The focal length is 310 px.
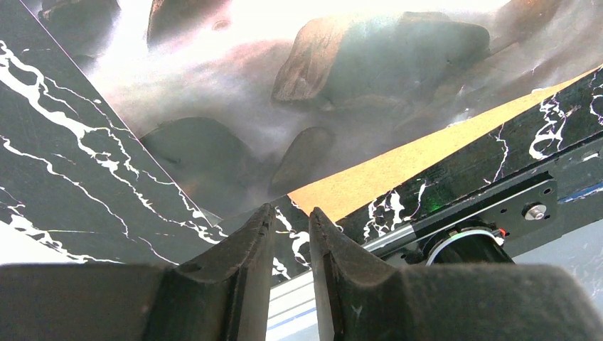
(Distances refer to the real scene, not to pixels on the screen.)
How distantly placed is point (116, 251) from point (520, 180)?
0.35 meters

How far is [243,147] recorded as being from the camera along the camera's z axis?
20.5cm

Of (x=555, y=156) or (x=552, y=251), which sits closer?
(x=555, y=156)

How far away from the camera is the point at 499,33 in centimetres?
18.4

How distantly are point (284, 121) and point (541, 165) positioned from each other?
0.23 metres

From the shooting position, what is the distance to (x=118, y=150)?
7.71 inches

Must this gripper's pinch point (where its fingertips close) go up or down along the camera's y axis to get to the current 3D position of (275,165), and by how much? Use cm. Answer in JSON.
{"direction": "up", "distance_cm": 2.3}

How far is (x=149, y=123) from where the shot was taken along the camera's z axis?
18.7 cm

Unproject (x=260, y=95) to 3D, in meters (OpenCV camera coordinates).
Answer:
(-0.021, -0.047, 0.186)

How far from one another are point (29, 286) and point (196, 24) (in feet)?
0.52

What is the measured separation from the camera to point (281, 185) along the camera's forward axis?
0.23m

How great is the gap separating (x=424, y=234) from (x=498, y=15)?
0.19 m

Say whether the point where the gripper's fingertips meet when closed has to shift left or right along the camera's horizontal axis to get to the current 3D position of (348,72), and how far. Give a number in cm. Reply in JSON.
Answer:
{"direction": "right", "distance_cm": 3.4}

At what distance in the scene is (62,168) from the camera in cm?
19.7

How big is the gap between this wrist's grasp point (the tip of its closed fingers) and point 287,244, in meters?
0.13

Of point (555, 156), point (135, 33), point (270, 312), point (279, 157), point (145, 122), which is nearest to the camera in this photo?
point (135, 33)

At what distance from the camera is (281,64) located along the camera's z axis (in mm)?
177

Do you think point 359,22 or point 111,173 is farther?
point 111,173

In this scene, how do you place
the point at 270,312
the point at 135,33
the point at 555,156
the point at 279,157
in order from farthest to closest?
the point at 270,312 > the point at 555,156 > the point at 279,157 > the point at 135,33

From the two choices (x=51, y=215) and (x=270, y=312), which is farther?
(x=270, y=312)

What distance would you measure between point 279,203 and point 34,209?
17.2 centimetres

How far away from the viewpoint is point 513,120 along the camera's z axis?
228 millimetres

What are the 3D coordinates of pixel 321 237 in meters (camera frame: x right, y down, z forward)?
(0.008, 0.021, 0.100)

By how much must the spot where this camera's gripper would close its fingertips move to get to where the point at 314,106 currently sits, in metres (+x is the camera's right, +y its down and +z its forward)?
(0.014, -0.060, 0.046)

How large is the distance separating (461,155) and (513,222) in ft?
0.42

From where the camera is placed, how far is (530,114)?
22.7cm

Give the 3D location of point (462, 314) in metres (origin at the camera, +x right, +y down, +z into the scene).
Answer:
(0.016, 0.014, 0.030)
